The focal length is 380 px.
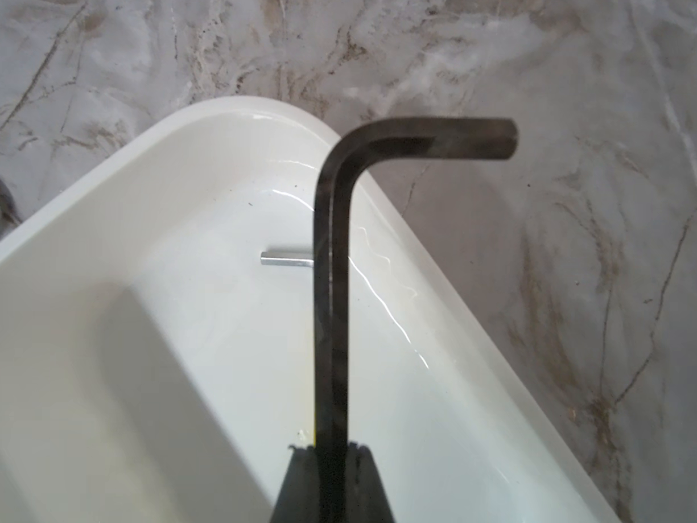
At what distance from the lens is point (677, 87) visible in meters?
0.201

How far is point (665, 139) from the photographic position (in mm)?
199

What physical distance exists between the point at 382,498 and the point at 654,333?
183 mm

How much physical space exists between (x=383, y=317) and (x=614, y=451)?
125 mm

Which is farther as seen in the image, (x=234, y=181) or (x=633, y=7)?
(x=633, y=7)

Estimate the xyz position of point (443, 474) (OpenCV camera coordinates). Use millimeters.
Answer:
(44, 92, 183)

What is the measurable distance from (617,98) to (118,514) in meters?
0.300

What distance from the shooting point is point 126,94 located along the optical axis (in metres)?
0.195

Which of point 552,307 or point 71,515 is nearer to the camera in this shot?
point 71,515

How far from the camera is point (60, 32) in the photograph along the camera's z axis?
0.196m

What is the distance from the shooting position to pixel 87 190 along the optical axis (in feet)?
0.412

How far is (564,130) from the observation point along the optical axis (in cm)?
19.8

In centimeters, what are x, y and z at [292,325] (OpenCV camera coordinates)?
(-2.8, 2.9, 18.7)

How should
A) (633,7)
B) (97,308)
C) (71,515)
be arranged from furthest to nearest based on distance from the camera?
(633,7) > (97,308) > (71,515)

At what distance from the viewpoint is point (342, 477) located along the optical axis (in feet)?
0.284

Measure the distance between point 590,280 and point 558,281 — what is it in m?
0.016

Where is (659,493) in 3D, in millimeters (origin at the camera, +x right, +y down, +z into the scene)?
(146, 101, 189)

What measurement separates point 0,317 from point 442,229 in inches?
7.31

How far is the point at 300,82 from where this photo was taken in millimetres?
197

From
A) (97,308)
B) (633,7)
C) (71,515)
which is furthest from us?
(633,7)

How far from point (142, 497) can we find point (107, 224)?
0.121 m

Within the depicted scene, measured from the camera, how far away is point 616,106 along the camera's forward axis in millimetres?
200
